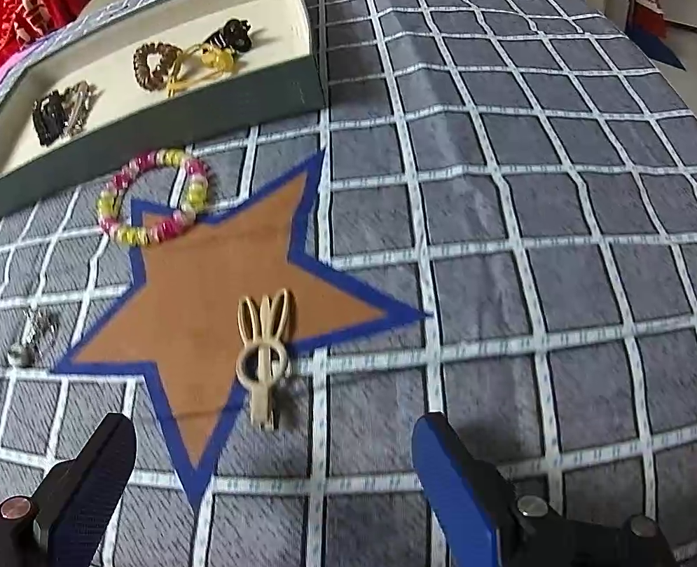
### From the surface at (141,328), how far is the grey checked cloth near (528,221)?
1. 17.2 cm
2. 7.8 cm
1.

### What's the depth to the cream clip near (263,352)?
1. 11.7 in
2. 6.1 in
2.

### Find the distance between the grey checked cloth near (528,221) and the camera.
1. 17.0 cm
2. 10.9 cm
1.

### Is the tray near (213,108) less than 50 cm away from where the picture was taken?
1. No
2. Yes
2.

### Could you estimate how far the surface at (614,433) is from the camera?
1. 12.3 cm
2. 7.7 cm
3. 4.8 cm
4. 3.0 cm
1.

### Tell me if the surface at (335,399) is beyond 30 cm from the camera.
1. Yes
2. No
2.

